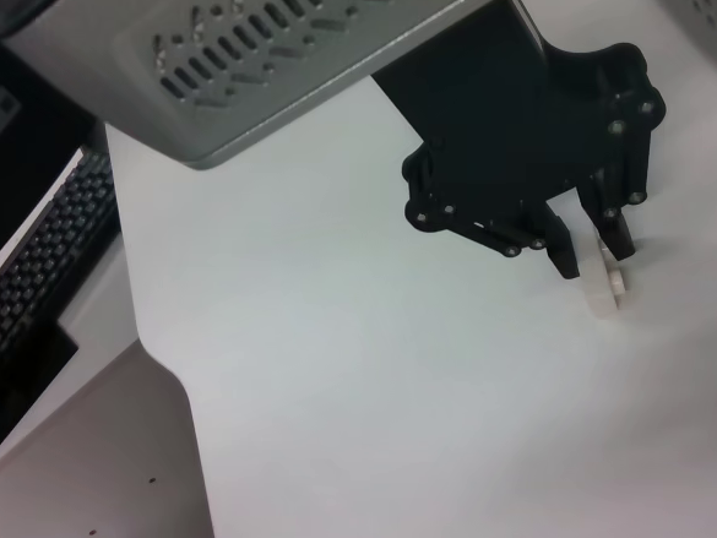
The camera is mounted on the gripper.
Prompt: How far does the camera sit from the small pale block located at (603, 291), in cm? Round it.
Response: approx. 28 cm

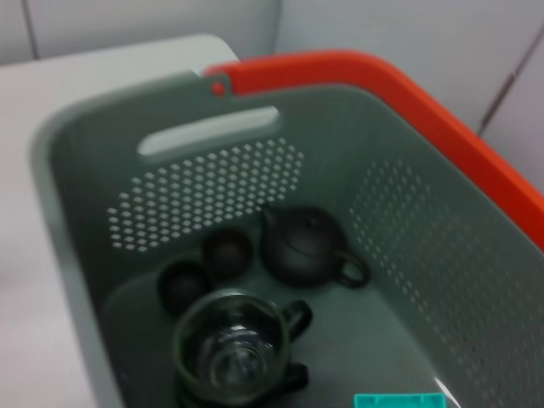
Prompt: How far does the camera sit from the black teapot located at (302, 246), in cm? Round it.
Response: approx. 44 cm

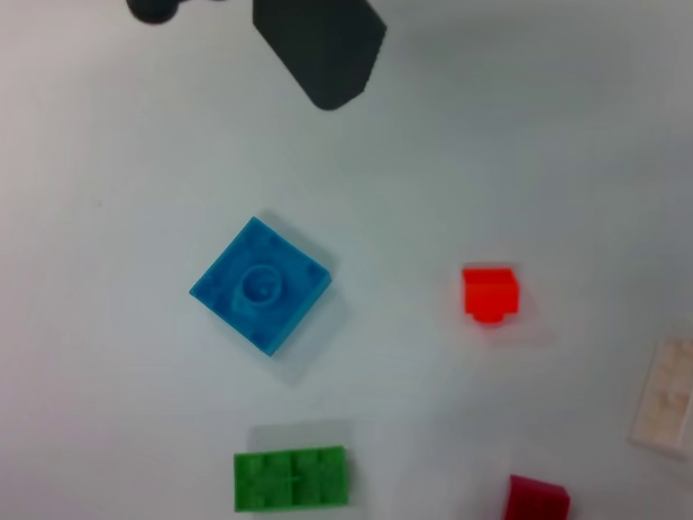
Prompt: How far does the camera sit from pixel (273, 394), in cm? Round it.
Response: approx. 21 cm

